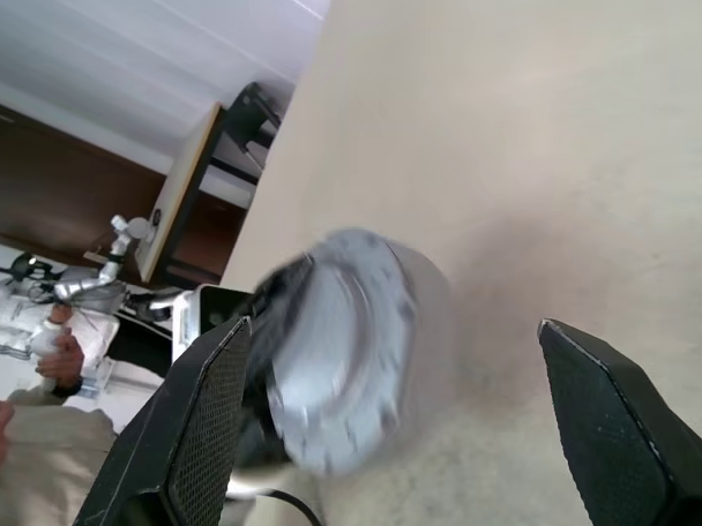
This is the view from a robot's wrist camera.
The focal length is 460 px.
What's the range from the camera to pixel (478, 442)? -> 0.179 m.
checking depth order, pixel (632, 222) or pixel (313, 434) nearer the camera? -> Pixel (313, 434).
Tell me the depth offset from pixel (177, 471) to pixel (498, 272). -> 0.141 m.
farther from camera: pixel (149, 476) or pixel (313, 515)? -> Pixel (313, 515).
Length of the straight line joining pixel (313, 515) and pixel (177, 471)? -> 0.230 m.
